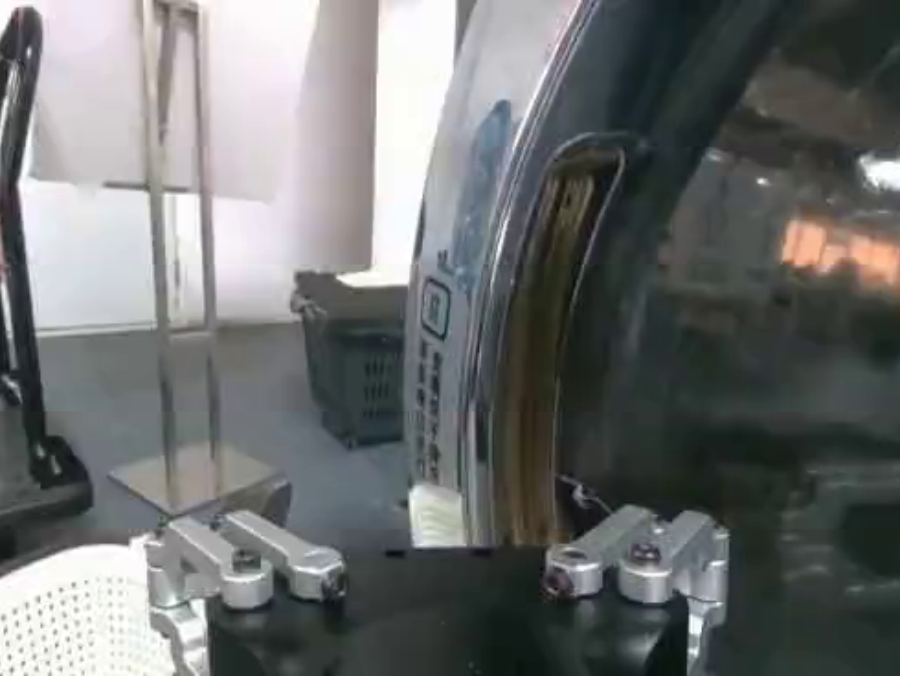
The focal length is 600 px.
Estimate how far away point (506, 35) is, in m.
0.183
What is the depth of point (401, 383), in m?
1.635
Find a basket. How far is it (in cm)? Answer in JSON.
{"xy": [353, 318], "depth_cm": 152.2}
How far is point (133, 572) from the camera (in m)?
0.724
